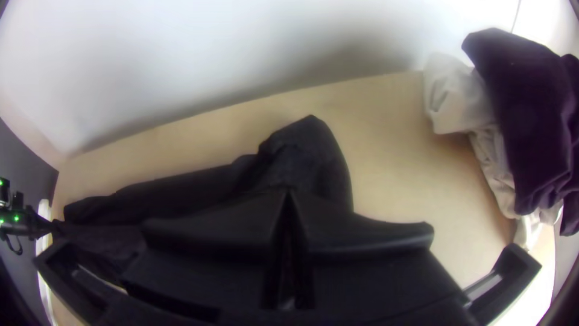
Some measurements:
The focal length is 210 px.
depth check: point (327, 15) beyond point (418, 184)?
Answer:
Yes.
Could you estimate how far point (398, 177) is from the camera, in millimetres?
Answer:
190 mm.
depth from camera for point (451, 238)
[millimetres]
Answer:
141 mm.
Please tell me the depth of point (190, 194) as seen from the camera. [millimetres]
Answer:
202 mm.
